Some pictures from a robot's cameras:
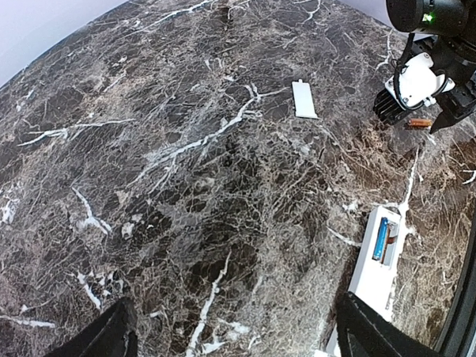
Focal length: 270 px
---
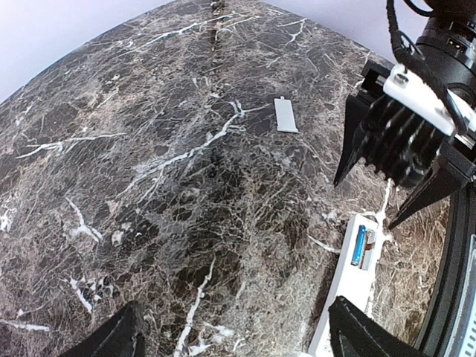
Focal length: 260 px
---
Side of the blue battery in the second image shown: right.
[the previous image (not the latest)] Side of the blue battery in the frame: right.
